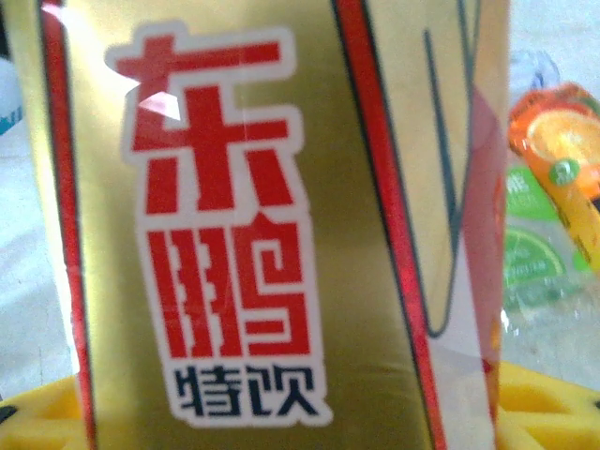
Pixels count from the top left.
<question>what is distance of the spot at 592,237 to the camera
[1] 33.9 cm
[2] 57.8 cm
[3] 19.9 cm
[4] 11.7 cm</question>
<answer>[3] 19.9 cm</answer>
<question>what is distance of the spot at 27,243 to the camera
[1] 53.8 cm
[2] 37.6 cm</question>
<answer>[2] 37.6 cm</answer>
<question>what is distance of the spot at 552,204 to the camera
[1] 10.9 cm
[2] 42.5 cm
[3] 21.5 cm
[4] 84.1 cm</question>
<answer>[3] 21.5 cm</answer>
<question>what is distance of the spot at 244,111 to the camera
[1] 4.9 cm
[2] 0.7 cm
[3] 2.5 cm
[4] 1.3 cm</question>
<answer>[1] 4.9 cm</answer>
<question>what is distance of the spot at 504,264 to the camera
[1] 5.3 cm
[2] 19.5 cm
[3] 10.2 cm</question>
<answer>[2] 19.5 cm</answer>
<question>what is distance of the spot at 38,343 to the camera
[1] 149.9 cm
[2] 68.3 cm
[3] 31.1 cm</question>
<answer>[3] 31.1 cm</answer>
